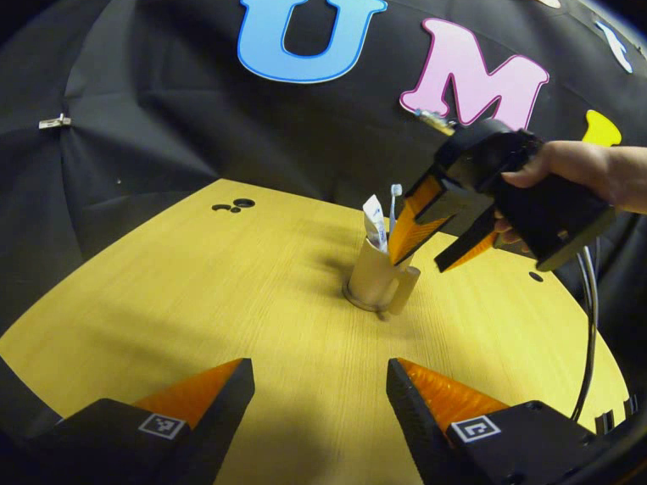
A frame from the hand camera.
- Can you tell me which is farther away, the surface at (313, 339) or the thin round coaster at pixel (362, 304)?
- Between the thin round coaster at pixel (362, 304) and the surface at (313, 339), the one that lies farther from the camera is the thin round coaster at pixel (362, 304).
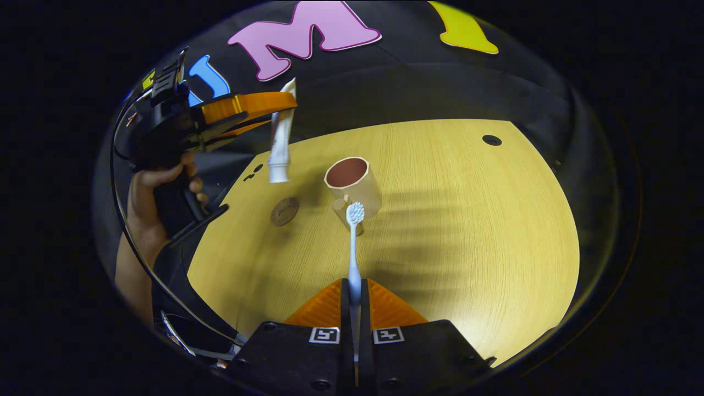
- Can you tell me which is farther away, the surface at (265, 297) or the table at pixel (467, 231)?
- Between the table at pixel (467, 231) and the surface at (265, 297), the one that lies farther from the camera is the surface at (265, 297).
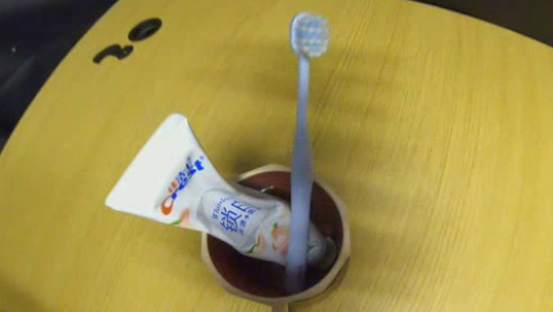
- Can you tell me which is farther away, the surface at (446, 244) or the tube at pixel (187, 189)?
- Between the tube at pixel (187, 189) and the surface at (446, 244), the one that lies farther from the camera is the surface at (446, 244).
